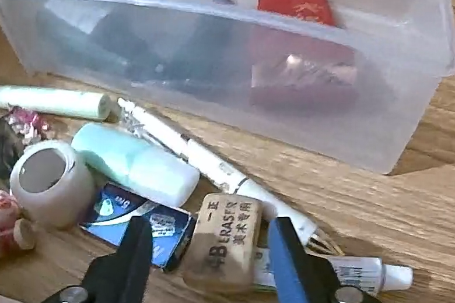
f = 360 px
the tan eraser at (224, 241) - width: 24 mm.
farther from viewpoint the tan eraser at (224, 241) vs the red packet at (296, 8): The red packet.
